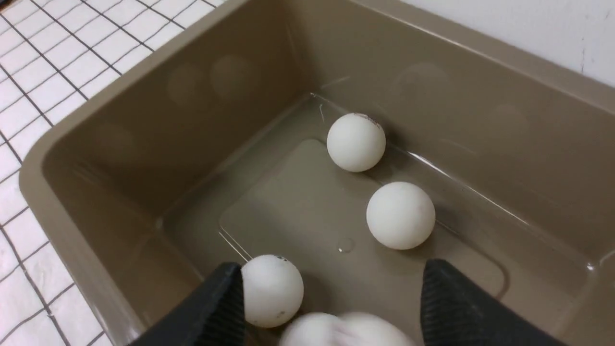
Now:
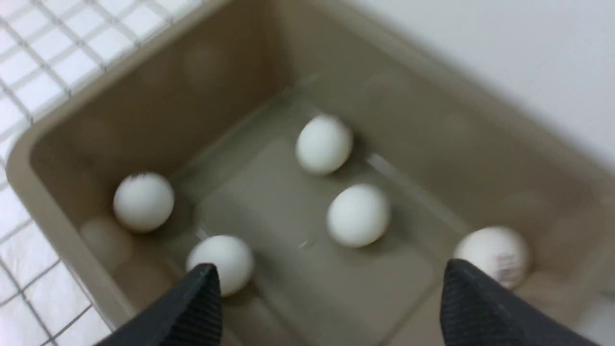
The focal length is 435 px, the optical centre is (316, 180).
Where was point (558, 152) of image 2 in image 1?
out of view
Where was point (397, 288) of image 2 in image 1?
hidden
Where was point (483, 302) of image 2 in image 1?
on the gripper
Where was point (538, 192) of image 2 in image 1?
out of view
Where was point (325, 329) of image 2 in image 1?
out of view
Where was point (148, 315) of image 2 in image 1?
on the gripper
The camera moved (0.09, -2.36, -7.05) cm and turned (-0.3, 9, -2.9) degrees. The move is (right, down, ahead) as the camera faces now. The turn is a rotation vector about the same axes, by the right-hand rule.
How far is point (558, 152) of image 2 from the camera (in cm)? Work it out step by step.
In image 1: out of view, so can't triangulate
Depth ≈ 24.0 cm
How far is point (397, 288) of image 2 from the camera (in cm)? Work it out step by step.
In image 1: hidden, so can't triangulate
Depth ≈ 32.2 cm
